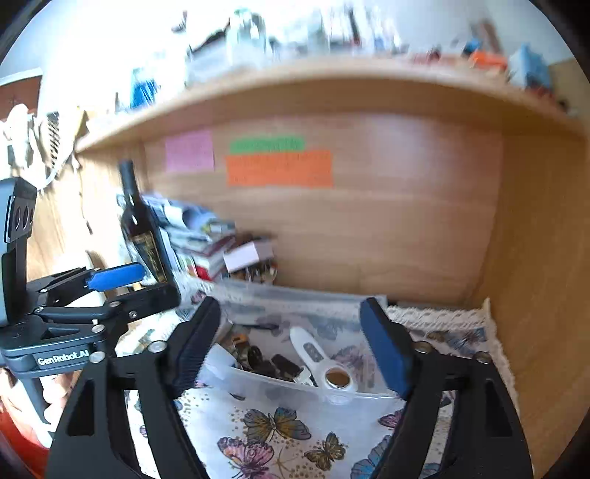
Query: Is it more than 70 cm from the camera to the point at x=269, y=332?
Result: No
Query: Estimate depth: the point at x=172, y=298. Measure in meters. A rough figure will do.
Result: 0.14
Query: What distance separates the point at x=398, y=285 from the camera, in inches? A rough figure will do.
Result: 16
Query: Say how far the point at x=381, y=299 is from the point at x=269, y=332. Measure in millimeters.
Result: 179
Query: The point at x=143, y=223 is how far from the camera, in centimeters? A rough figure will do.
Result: 32
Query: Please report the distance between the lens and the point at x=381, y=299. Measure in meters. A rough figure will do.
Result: 0.29
